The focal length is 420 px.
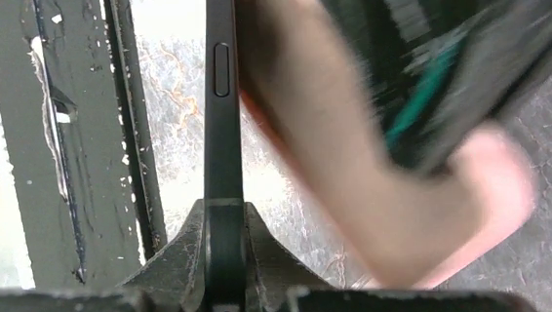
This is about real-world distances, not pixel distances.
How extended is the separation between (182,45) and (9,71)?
15.7 cm

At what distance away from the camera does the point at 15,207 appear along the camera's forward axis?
1.157ft

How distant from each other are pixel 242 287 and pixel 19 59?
34.8cm

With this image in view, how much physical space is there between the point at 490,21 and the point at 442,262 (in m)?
0.069

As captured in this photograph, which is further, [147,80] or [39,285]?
[39,285]

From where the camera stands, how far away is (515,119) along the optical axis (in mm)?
296

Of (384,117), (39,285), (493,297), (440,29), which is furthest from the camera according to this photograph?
(39,285)

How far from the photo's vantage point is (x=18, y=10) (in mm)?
329

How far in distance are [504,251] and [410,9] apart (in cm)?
27.7

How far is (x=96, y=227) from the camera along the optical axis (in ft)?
1.133

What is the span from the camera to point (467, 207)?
104 mm

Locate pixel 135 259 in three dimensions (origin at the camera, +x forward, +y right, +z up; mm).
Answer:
(345, -120, -88)

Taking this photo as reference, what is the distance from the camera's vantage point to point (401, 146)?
0.109 m

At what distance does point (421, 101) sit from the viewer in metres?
0.094

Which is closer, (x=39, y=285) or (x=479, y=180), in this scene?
(x=479, y=180)

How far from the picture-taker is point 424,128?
0.322 ft

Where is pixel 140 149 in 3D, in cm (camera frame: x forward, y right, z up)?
(33.4, -11.1, 0.5)

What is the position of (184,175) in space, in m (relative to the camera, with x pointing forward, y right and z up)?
(0.331, -0.073, -0.015)

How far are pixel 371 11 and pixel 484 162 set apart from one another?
4.2 centimetres

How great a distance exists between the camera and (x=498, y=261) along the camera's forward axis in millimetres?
308

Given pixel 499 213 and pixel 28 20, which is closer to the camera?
pixel 499 213

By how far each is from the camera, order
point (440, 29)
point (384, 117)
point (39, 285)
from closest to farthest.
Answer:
point (440, 29) < point (384, 117) < point (39, 285)

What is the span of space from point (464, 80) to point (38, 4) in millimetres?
355
